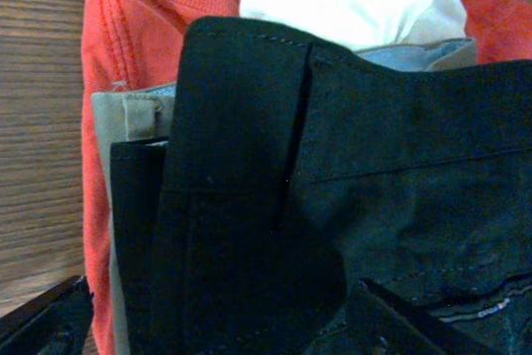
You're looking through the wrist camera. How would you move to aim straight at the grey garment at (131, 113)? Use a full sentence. To center the grey garment at (131, 113) on the tool axis, the gripper moves 1.1 in to the left and 1.9 in up.
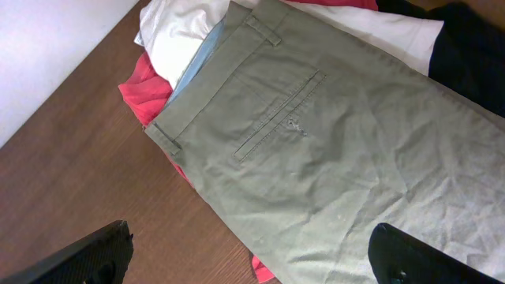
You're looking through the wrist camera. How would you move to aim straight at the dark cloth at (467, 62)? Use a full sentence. To center the dark cloth at (467, 62) on the tool axis, the gripper moves 9.0 in to the right and 1.4 in up.
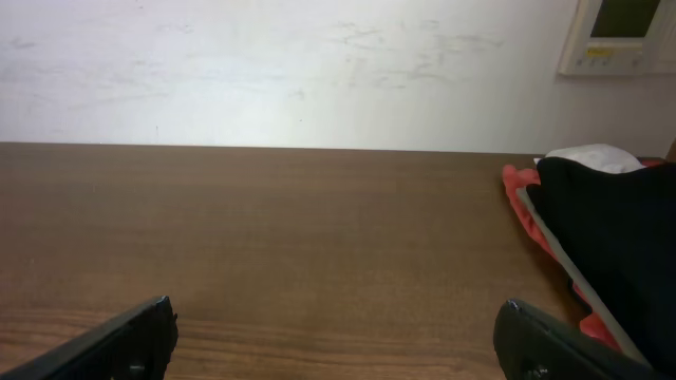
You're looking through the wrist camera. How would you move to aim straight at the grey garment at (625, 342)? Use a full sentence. To center the grey garment on the tool axis, the gripper moves 8.7 in to the right and 5.7 in down.
